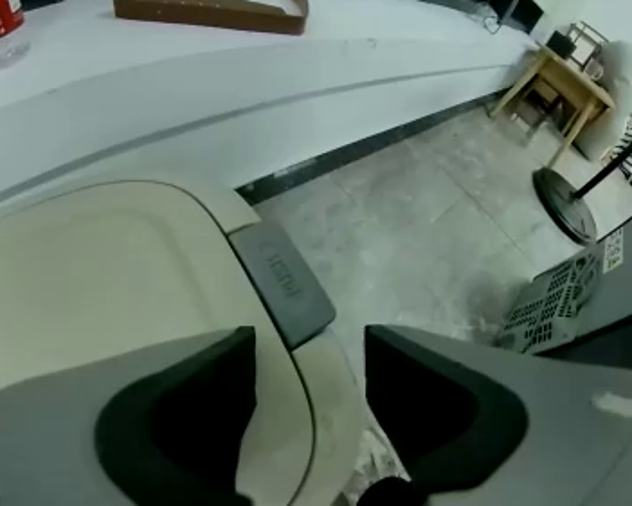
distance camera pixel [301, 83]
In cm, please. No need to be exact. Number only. 35
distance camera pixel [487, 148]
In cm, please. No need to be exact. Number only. 99
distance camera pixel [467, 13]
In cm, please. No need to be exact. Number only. 82
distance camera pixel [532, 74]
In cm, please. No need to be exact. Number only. 92
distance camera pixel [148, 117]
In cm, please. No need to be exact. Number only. 25
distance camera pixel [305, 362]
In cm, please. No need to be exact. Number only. 13
